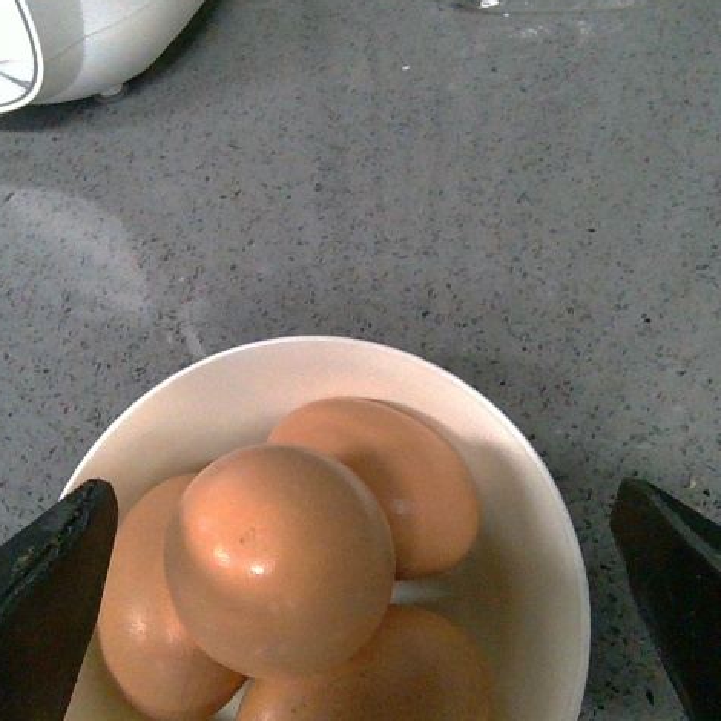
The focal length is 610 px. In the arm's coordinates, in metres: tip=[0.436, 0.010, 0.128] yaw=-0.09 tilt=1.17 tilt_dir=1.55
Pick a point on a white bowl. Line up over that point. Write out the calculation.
White bowl: at (546, 612)
Spot straight below the gripper: (353, 497)
Gap right in the image ≈ 0.035 m
Gap up in the image ≈ -0.009 m
Image right, in the arm's axes = (cos(yaw), sin(yaw)) = (cos(-0.09), sin(-0.09)) = (0.996, -0.090)
Image up, in the arm's axes = (-sin(yaw), cos(yaw)) = (0.090, 0.996)
Move = gap right * image right + gap up * image up = 0.035 * (0.996, -0.090) + (-0.009) * (0.090, 0.996) = (0.034, -0.012) m
Goal = tip + move = (0.436, 0.010) + (0.034, -0.012) = (0.470, -0.002) m
Length of the move = sqrt(0.034^2 + (-0.012)^2) = 0.036 m
Already lined up (within 0.02 m)? 0.036 >= 0.02, so no
